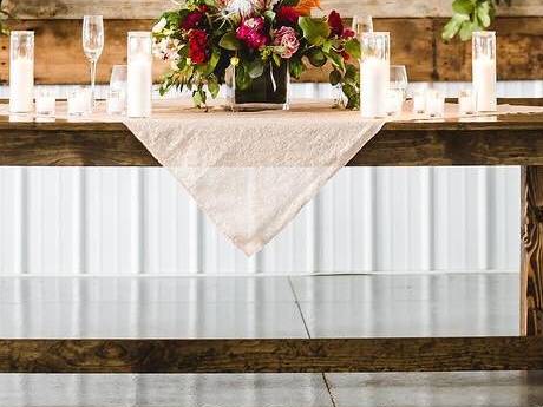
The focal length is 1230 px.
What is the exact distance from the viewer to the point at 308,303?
15.1 ft

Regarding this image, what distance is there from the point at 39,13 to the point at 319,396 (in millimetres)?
2385

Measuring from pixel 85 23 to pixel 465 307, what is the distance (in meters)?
1.94

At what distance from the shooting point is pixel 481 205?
5.23 metres

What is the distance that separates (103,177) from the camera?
5133 millimetres

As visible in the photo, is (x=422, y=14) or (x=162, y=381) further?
(x=422, y=14)

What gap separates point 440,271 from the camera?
5235 millimetres

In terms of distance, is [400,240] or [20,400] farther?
[400,240]

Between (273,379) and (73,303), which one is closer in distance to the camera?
(273,379)

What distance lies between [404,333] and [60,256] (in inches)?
66.9

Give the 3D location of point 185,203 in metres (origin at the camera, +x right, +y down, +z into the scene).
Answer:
(-0.36, 0.00, 5.13)

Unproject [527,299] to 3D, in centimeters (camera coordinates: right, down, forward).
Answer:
(75, 28, 365)

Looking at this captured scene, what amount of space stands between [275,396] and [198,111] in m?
0.78

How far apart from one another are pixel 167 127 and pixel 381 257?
8.30ft

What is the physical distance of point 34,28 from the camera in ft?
16.4

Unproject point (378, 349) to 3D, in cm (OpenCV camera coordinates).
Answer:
(26, 36, 307)

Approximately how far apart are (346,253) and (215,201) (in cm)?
242

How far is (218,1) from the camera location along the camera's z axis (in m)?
3.19

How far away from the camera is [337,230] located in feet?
17.1

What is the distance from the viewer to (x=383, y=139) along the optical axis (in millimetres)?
2849

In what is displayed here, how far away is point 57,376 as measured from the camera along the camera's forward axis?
3.49m
